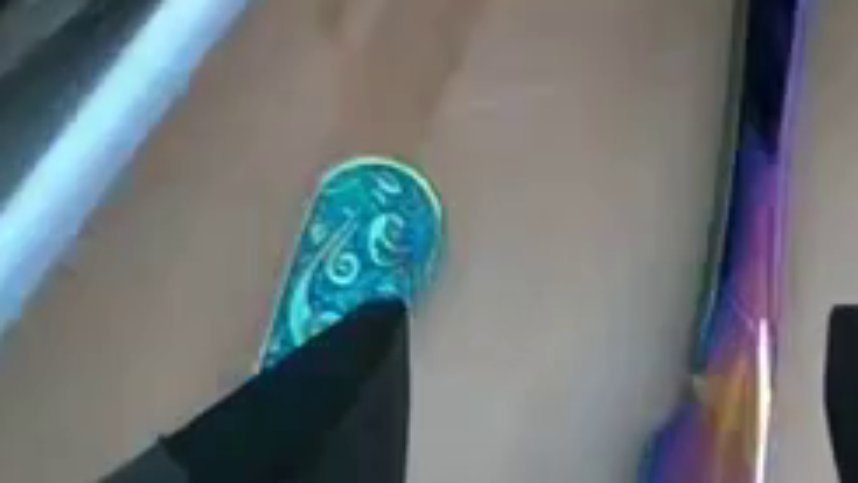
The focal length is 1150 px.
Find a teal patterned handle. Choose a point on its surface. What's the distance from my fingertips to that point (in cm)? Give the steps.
Where the fingertips would meet: at (639, 361), depth ~ 10.9 cm
Teal patterned handle: at (341, 264), depth ~ 15.4 cm
Ahead = object depth - fingertip depth = 15.4 - 10.9 = 4.5 cm
Right of the fingertips ~ -3.6 cm
Down from the fingertips ~ -0.5 cm
Total distance = sqrt(ahead**2 + right**2 + down**2) = sqrt(4.5**2 + (-3.6)**2 + (-0.5)**2) = 5.8 cm
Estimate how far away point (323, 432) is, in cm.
7.6
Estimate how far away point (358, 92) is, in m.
0.17
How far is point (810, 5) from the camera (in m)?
0.20
